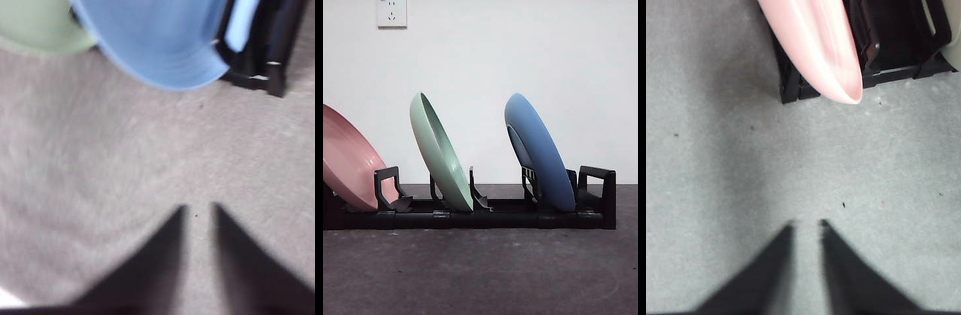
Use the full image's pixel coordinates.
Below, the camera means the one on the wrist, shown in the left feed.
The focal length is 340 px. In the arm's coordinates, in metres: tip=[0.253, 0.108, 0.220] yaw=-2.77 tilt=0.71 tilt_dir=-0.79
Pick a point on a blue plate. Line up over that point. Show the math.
Blue plate: at (156, 14)
Spot straight below the gripper: (267, 222)
Error right in the picture ≈ -0.073 m
Error up in the picture ≈ 0.164 m
Picture right, in the arm's axes = (cos(yaw), sin(yaw)) = (cos(-2.77), sin(-2.77)) = (-0.932, -0.363)
Picture up, in the arm's axes = (-sin(yaw), cos(yaw)) = (0.363, -0.932)
Move = error right × picture right + error up × picture up = -0.073 × (-0.932, -0.363) + 0.164 × (0.363, -0.932) = (0.128, -0.126) m
Goal = tip + move = (0.253, 0.108) + (0.128, -0.126) = (0.381, -0.018) m
Distance to move = √(0.128² + (-0.126)²) = 0.180 m
Already lined up (within 0.02 m)? 0.180 ≥ 0.02, so no
